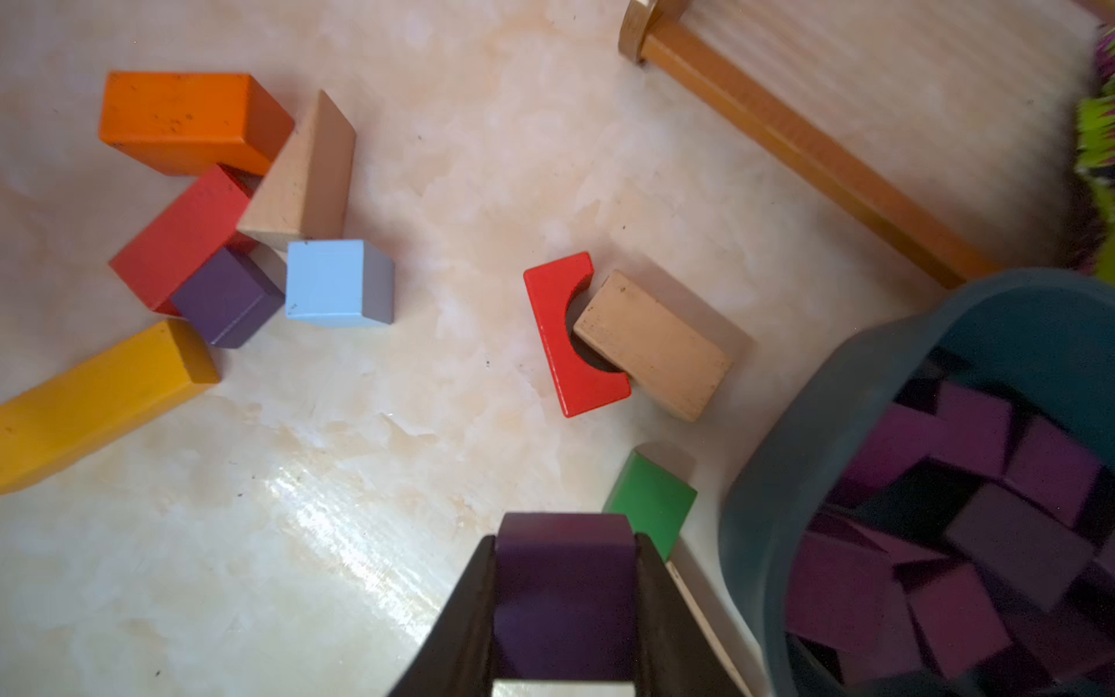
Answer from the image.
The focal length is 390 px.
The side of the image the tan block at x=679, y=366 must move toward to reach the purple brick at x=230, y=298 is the left.
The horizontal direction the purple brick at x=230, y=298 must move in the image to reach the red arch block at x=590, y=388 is right.
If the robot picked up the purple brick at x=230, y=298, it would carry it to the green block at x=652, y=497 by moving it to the right in the frame.
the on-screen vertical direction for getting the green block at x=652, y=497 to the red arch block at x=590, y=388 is up
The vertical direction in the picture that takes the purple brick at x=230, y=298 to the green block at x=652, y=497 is down.
